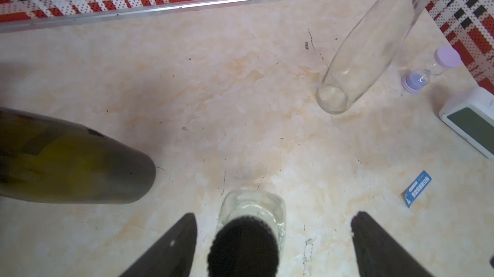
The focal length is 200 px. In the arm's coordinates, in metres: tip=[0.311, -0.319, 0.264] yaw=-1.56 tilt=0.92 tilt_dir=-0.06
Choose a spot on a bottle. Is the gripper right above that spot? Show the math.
Bottle: pixel (55, 162)
Where the gripper would land: (258, 217)
Offset right in the image ≈ -0.183 m
Offset up in the image ≈ 0.042 m
Image right, in the arm's axes = (cos(yaw), sin(yaw)) = (cos(-1.56), sin(-1.56)) = (0.011, -1.000)
Image up, in the arm's axes = (-sin(yaw), cos(yaw)) = (1.000, 0.011)
Move = offset right × image right + offset up × image up = -0.183 × (0.011, -1.000) + 0.042 × (1.000, 0.011) = (0.040, 0.183) m
Goal = tip + move = (0.311, -0.319) + (0.040, 0.183) = (0.351, -0.136) m
Length of the move = √(0.040² + 0.183²) = 0.187 m
Lined up (within 0.02 m)? 0.187 ≥ 0.02, so no
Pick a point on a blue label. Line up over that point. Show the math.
Blue label: pixel (423, 179)
Where the gripper would land: (258, 217)
Offset right in the image ≈ 0.309 m
Offset up in the image ≈ 0.061 m
Image right, in the arm's axes = (cos(yaw), sin(yaw)) = (cos(-1.56), sin(-1.56)) = (0.011, -1.000)
Image up, in the arm's axes = (-sin(yaw), cos(yaw)) = (1.000, 0.011)
Move = offset right × image right + offset up × image up = 0.309 × (0.011, -1.000) + 0.061 × (1.000, 0.011) = (0.064, -0.308) m
Goal = tip + move = (0.311, -0.319) + (0.064, -0.308) = (0.375, -0.627) m
Length of the move = √(0.064² + (-0.308)²) = 0.315 m
Lined up before the move (within 0.02 m)? 0.315 ≥ 0.02, so no
